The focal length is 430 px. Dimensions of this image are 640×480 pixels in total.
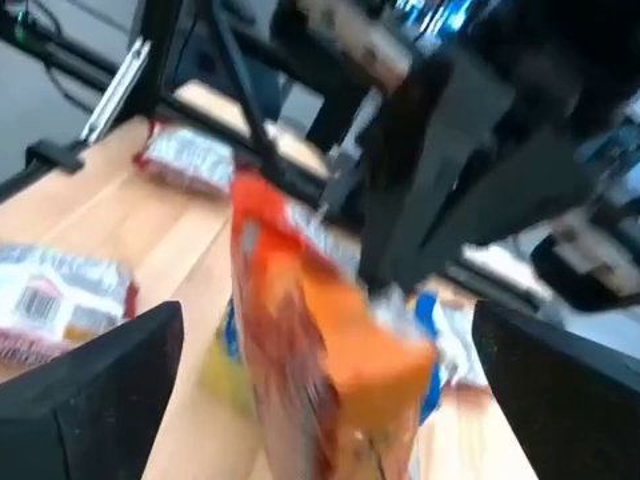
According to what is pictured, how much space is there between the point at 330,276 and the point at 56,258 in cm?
32.1

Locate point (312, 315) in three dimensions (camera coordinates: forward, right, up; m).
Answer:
(0.113, -0.002, -0.020)

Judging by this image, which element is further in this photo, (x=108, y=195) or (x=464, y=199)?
(x=108, y=195)

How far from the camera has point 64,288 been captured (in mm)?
340

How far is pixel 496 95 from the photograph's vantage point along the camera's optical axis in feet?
0.465

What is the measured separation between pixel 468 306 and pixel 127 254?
1.627 ft

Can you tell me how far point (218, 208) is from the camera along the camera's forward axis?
0.569 meters

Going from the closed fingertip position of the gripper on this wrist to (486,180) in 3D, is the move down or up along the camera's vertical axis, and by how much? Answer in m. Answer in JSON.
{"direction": "up", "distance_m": 0.038}

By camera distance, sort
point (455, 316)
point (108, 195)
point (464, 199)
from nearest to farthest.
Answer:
point (464, 199), point (108, 195), point (455, 316)

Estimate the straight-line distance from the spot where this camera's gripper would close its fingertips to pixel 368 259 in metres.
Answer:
0.035

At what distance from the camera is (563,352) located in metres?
0.080

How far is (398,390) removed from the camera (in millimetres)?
93

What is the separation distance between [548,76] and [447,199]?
5.7cm

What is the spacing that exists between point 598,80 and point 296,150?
0.641 meters

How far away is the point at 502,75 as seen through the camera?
0.151 m

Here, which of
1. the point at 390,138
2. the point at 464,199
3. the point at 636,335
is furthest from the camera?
the point at 636,335

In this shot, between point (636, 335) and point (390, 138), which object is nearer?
point (390, 138)

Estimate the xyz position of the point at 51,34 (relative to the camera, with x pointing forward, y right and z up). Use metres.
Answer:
(0.648, -0.419, 0.322)

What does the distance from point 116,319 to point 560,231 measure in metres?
0.322

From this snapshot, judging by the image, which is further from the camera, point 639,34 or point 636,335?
point 636,335

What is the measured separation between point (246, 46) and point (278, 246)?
0.926m

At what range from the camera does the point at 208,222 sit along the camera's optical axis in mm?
543

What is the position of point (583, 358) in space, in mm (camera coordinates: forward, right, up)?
(77, 46, -20)

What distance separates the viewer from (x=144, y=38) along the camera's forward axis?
56.7 centimetres

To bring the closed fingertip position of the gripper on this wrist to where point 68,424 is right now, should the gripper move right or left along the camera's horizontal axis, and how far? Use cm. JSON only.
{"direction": "left", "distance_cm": 3.8}

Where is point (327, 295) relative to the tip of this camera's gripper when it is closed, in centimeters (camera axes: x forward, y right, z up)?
(1.2, -0.2, 0.4)

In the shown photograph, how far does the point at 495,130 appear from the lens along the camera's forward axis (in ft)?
0.492
